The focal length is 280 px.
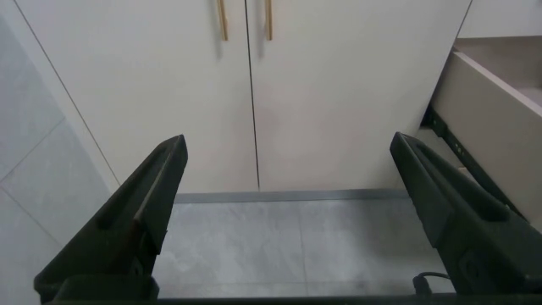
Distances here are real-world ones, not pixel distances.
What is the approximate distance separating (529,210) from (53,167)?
2.950ft

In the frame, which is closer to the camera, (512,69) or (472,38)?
(472,38)

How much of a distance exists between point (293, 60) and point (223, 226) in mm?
571

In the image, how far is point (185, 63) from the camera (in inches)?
22.11

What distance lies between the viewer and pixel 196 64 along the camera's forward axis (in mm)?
566

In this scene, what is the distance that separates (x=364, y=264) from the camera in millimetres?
799

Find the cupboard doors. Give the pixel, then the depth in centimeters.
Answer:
[338, 94], 62.7 centimeters

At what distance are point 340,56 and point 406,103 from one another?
0.21 meters

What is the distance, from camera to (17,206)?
1.664 ft

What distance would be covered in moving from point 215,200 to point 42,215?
48.0cm

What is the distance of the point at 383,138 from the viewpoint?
717 mm

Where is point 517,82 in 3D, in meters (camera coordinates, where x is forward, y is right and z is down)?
(0.733, 0.662, -0.198)

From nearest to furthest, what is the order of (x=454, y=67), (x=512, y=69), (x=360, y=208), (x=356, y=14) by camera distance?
(x=356, y=14) < (x=454, y=67) < (x=512, y=69) < (x=360, y=208)

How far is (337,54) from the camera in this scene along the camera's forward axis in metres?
0.56

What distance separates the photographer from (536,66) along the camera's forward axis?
2.314 feet

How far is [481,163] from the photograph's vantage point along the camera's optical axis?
1.721ft

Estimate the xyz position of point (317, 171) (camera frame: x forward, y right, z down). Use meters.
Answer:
(0.793, 0.133, 0.044)

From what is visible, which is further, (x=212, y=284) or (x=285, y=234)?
(x=285, y=234)
